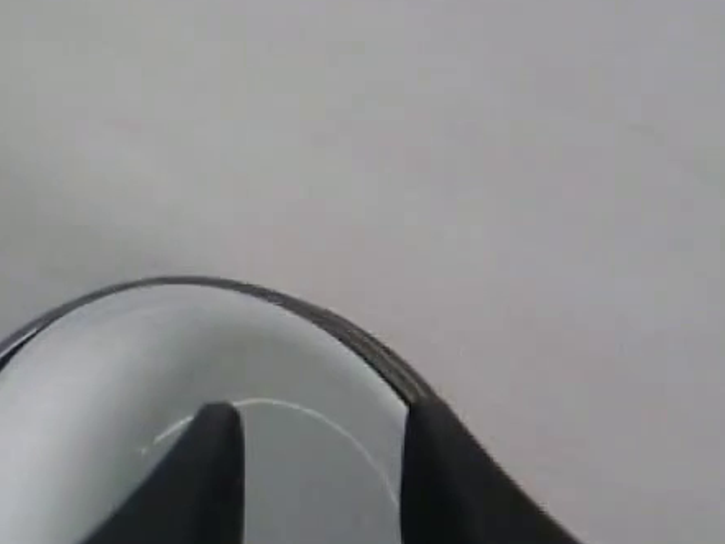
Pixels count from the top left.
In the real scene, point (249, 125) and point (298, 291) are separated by 6 cm, point to point.
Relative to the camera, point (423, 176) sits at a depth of 25 cm.
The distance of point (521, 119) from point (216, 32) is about 11 cm.
